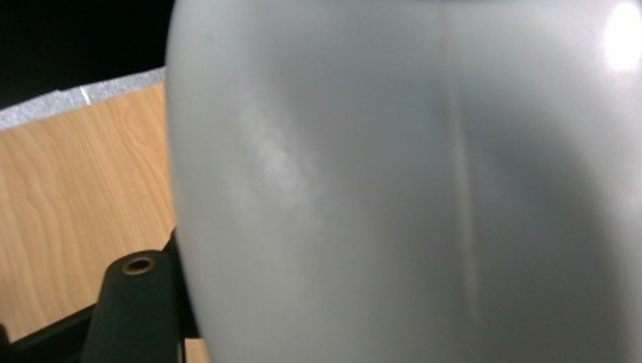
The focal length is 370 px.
The point at (68,299) and the point at (123,146): which one is nearer to the camera?
Answer:
the point at (68,299)
What's nearer the camera in this picture, the point at (48,312) or the point at (38,126)?
Answer:
the point at (48,312)
I'd like to know how much farther the point at (114,155) is than the point at (72,290) from where the camera is. Report lengths in millimetres.
Answer:
97 mm
How far is the point at (2,26) from where the picture was taken, in millimetres?
Answer:
952 mm
